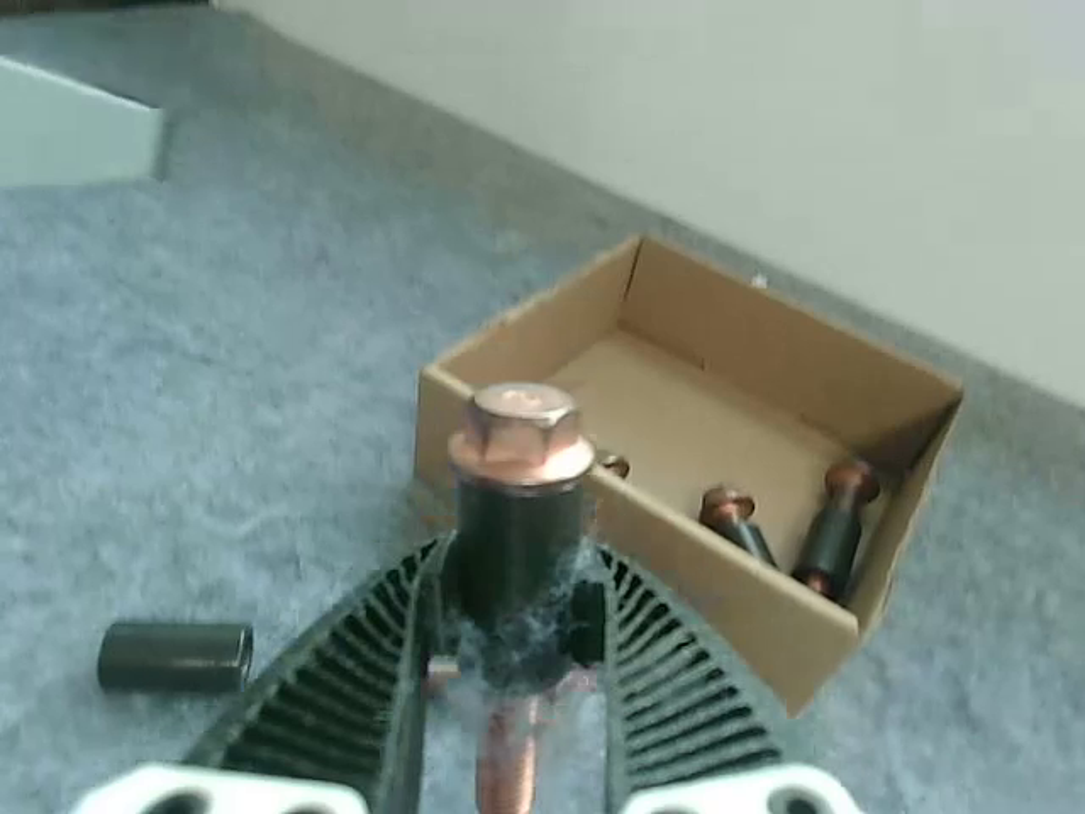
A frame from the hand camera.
Q1. Is the loose sleeve small enough across to fit a 4 cm opening? True or false?
A1. true

Q2. Tell me the distance from the viewpoint to the loose sleeve. Answer in a sentence.
A2. That's 19.6 cm.

